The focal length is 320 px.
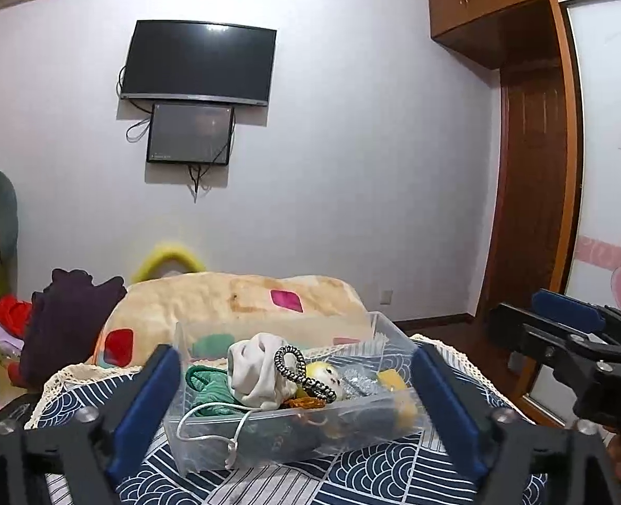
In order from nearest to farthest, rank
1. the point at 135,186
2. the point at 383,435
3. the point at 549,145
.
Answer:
the point at 383,435, the point at 135,186, the point at 549,145

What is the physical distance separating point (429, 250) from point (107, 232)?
6.365 ft

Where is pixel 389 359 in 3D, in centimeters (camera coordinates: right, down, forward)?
(10.1, 13.3, 38.1)

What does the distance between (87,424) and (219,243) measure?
157.6cm

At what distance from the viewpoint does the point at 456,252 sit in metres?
2.179

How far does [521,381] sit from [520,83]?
202.9cm

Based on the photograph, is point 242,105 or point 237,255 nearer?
point 242,105

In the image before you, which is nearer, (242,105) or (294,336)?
(294,336)

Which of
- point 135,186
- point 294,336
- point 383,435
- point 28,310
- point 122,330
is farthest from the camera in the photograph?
point 135,186

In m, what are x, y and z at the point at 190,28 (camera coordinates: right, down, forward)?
(-0.570, -1.100, 1.212)

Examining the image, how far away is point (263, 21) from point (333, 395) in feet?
5.864

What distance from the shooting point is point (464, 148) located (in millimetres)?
2013

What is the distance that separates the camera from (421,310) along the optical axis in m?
2.176

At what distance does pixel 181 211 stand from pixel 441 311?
6.260ft

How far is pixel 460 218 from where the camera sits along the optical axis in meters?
2.119

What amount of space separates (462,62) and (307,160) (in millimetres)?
1481

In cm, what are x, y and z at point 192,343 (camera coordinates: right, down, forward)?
(-13.7, 10.7, 34.8)

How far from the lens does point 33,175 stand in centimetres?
113.6

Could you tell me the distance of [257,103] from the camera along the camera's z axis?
1.430 m

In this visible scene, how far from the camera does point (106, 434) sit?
6.1 centimetres

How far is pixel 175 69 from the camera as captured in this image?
124.8 cm

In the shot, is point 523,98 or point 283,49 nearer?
point 283,49

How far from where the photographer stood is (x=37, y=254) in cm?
122.3
